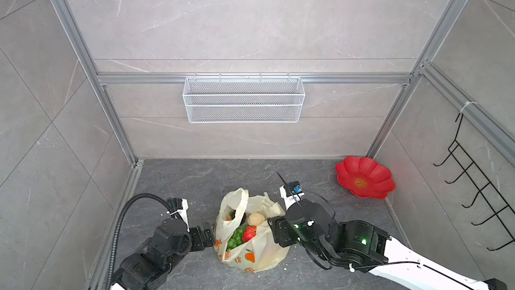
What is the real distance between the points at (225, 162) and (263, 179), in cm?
21.1
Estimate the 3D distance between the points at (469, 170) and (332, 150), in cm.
55.4
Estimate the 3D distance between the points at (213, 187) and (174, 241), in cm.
62.5
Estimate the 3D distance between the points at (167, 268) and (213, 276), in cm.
38.6
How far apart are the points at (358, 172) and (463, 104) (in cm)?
50.0
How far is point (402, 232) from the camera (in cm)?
103.8
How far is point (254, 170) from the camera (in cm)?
119.0
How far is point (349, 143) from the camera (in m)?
1.21
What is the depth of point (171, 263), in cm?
54.2
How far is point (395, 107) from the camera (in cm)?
102.4
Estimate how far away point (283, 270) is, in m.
0.88
